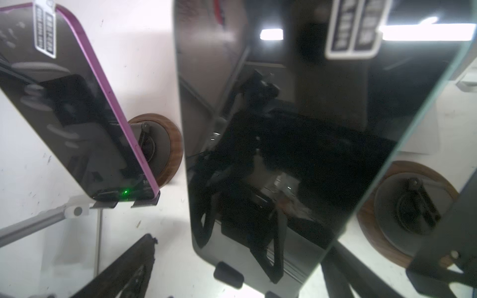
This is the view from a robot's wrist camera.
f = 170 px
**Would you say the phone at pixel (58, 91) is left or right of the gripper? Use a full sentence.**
To bring the tool in line with the phone at pixel (58, 91), nudge it left.

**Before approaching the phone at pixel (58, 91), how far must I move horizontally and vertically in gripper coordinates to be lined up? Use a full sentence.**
In the tool frame, pointing the fingers straight at the phone at pixel (58, 91) calls for a shift of 119 mm left and 69 mm up.

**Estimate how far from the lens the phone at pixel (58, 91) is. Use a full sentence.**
The phone at pixel (58, 91) has a depth from the camera of 110 mm.

